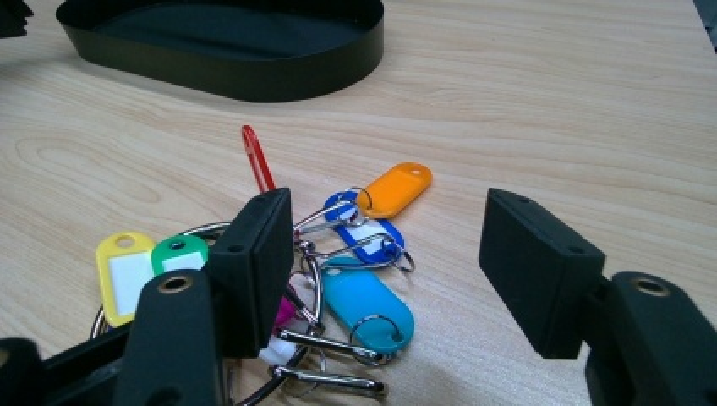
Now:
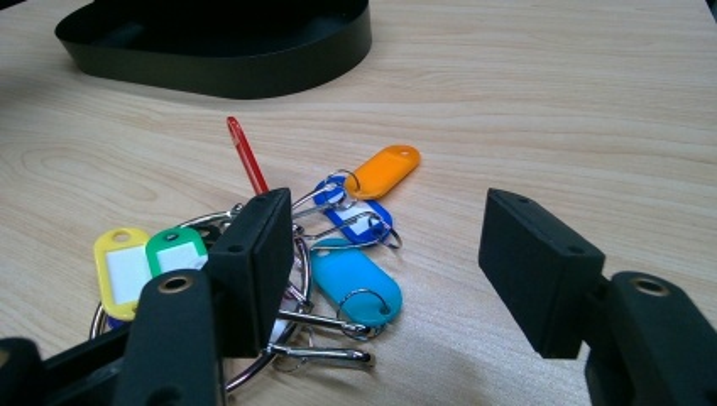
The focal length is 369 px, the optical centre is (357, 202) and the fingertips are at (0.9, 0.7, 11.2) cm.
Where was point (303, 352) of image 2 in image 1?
[314, 378]
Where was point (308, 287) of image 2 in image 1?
[320, 308]
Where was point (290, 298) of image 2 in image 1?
[301, 318]
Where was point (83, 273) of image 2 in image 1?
[81, 276]
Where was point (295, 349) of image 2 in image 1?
[306, 373]
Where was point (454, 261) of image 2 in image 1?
[465, 288]
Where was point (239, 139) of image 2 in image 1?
[253, 147]
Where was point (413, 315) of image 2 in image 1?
[424, 342]
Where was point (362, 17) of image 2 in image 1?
[377, 27]
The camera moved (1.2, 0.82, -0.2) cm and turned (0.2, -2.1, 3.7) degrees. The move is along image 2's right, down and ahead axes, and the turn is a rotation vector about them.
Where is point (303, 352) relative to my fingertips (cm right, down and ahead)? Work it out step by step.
Same point in image 1: (314, 378)
Lens distortion: small
With the camera's turn undone = (314, 378) rotated by (-0.2, 2.1, -3.7) degrees = (339, 381)
Disparity in x = 339 - 303 = 36 px
Pixels from centre = 339 - 357 = -18 px
Depth = (focal length × move right - pixels from centre × move ahead) / disparity = (369 × 1.2 - (-18) × (-0.2)) / 36 = (442.8 - 3.6) / 36 = 439.2 / 36 = 12.2 cm
Right of the camera = (x - centre x) × depth / focal length = (303 - 357) × 12.2 / 369 = -1.8 cm
Down from the camera = (y - centre y) × depth / focal length = (352 - 202) × 12.2 / 369 = 5.0 cm
Offset = (right, down, depth) - fingertips = (-1.8, 5.0, 12.2) - (0.9, 0.7, 11.2) = (-2.7, 4.3, 1.0) cm
Between the fingers? no
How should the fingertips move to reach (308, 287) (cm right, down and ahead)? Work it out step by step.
Same point in image 1: (320, 308)
Lens distortion: small
With the camera's turn undone = (320, 308) rotated by (-0.2, 2.1, -3.7) degrees = (341, 311)
Disparity in x = 341 - 308 = 33 px
Pixels from centre = 341 - 357 = -16 px
Depth = (focal length × move right - pixels from centre × move ahead) / disparity = (369 × 1.2 - (-16) × (-0.2)) / 33 = (442.8 - 3.2) / 33 = 439.6 / 33 = 13.3 cm
Right of the camera = (x - centre x) × depth / focal length = (308 - 357) × 13.3 / 369 = -1.8 cm
Down from the camera = (y - centre y) × depth / focal length = (287 - 202) × 13.3 / 369 = 3.1 cm
Offset = (right, down, depth) - fingertips = (-1.8, 3.1, 13.3) - (0.9, 0.7, 11.2) = (-2.7, 2.4, 2.1) cm
Between the fingers? no
